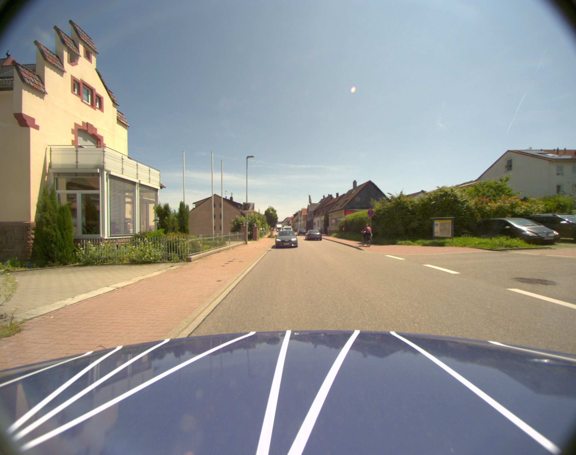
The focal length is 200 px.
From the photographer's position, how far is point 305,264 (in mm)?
9215

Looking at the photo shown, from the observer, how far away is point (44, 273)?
8.26 metres

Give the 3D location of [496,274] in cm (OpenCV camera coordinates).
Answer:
(663, 143, 646)

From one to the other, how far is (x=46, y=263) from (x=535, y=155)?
54894mm

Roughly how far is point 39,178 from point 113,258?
541 centimetres

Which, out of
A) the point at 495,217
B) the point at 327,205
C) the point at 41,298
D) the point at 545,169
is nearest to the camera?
the point at 41,298

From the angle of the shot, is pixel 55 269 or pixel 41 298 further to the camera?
pixel 55 269

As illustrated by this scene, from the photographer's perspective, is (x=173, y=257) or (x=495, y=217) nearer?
(x=173, y=257)

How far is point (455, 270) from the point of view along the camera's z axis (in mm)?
7219

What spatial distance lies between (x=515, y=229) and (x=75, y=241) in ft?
78.6

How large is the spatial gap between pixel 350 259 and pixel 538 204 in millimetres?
16663

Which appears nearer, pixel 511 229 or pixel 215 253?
pixel 215 253

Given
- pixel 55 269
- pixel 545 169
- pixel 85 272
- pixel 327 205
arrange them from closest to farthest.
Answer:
1. pixel 85 272
2. pixel 55 269
3. pixel 545 169
4. pixel 327 205

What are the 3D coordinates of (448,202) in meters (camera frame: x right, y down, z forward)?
(11.53, -1.97, 14.63)

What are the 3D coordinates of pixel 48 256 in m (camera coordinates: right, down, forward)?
(-10.54, 1.16, 8.86)

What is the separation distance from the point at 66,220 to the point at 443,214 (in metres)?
21.8

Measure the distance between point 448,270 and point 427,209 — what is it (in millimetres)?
9454

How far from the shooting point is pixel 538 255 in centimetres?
907

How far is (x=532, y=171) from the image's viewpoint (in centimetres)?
3116

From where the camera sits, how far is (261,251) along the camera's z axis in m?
14.3

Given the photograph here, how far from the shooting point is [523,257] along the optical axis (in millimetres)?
8759

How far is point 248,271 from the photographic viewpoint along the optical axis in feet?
26.1

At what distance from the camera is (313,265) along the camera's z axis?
29.0ft
